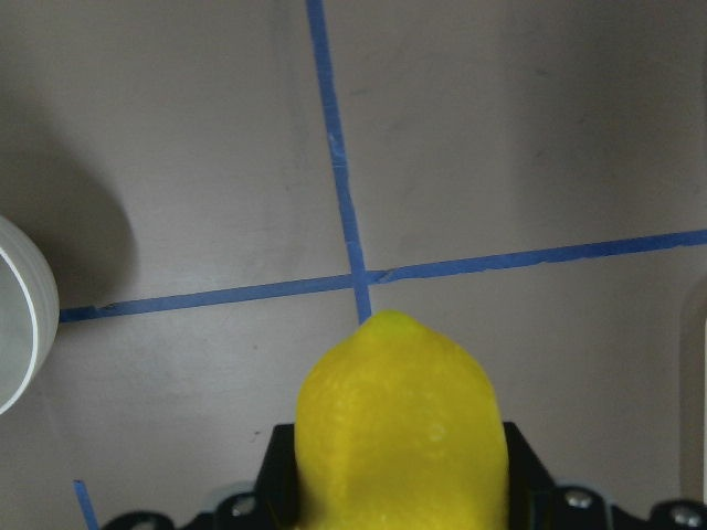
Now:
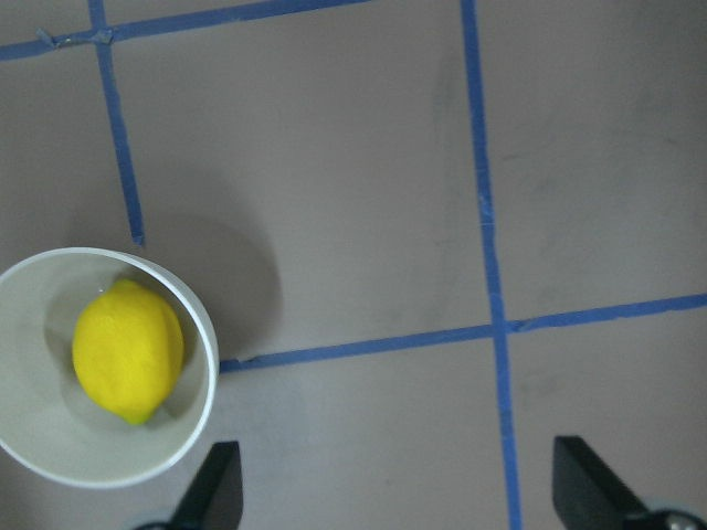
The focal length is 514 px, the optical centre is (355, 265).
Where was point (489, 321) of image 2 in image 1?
[349, 271]
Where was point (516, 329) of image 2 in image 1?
[377, 280]
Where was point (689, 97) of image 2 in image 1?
[565, 18]
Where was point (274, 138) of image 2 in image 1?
[107, 74]
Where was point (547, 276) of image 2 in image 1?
[407, 223]
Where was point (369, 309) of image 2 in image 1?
[223, 257]
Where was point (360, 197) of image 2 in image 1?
[203, 137]
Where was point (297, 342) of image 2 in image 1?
[153, 291]
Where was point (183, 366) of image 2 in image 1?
hidden
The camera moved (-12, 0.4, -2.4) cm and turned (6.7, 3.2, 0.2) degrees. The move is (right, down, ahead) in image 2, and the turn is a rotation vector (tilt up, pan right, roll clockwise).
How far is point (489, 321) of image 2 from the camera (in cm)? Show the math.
Same point in image 1: (349, 271)
Lens distortion: small
Without the rotation = (349, 271) rotated by (-6.7, -3.2, -0.2) degrees = (320, 332)
Shift in x = 320 − 489 = -169 px
Pixels from centre = 320 − 355 = -35 px
Depth = (focal length × move right − pixels from centre × move ahead) / shift = (514 × (-12) − (-35) × (-2.4)) / (-169) = (-6168 − 84) / (-169) = -6252 / (-169) = 37.0 cm
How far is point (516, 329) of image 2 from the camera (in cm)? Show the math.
Same point in image 1: (377, 280)
Lens distortion: small
Without the rotation = (377, 280) rotated by (-6.7, -3.2, -0.2) degrees = (348, 341)
Shift in x = 348 − 516 = -168 px
Pixels from centre = 348 − 355 = -7 px
Depth = (focal length × move right − pixels from centre × move ahead) / shift = (514 × (-12) − (-7) × (-2.4)) / (-168) = (-6168 − 16.8) / (-168) = -6184.8 / (-168) = 36.8 cm
